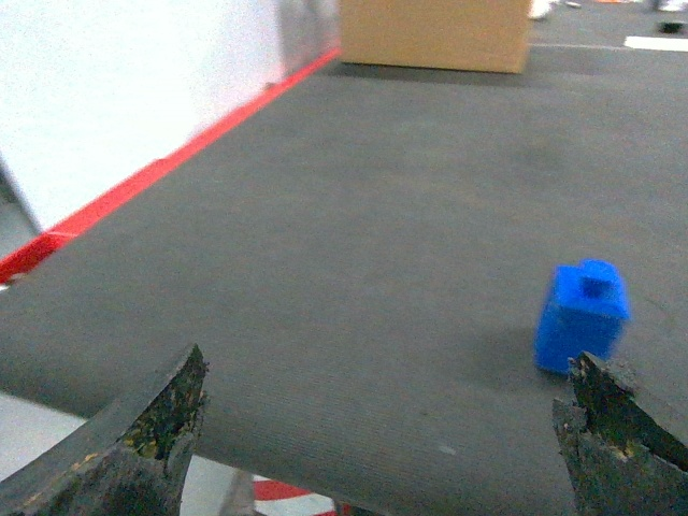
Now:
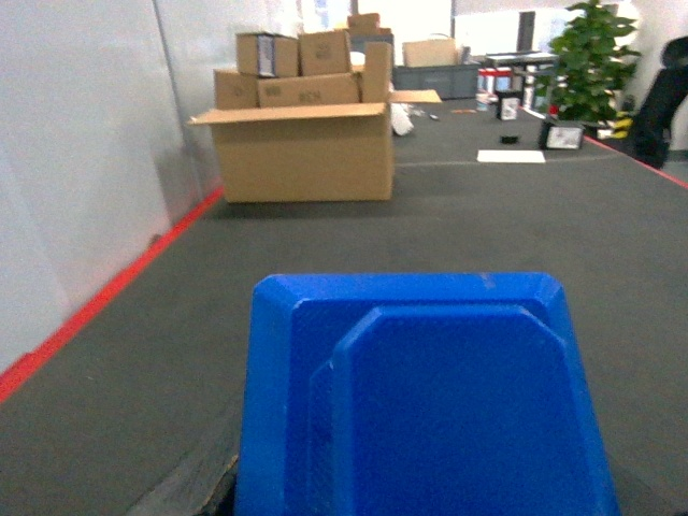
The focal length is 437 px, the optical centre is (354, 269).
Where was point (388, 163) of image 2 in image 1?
[527, 28]
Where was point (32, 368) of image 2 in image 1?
[164, 170]
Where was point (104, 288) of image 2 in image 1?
[224, 120]
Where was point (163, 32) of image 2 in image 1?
out of view
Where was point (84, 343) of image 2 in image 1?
[209, 156]
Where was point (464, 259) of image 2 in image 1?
[608, 130]
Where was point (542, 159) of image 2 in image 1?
out of view
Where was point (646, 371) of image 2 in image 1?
out of view
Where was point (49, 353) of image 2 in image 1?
[178, 161]
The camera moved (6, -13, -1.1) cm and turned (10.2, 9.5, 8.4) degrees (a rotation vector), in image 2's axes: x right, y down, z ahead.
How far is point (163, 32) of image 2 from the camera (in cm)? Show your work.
Same point in image 1: out of view, so can't triangulate
Depth ≈ 107.2 cm
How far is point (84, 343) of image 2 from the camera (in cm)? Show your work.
Same point in image 1: (209, 156)
Lens distortion: small
Without the rotation = (209, 156) rotated by (-10.2, -9.5, -8.4) degrees = (118, 259)
Shift in y = 259 − 343 = -84 px
Pixels from centre = 259 − 269 = -10 px
Depth = (focal length × move down − pixels from centre × move ahead) ÷ shift = (437 × (-13) − (-10) × (-1.1)) ÷ (-84) = (-5681 − 11) ÷ (-84) = -5692 ÷ (-84) = 67.8 cm
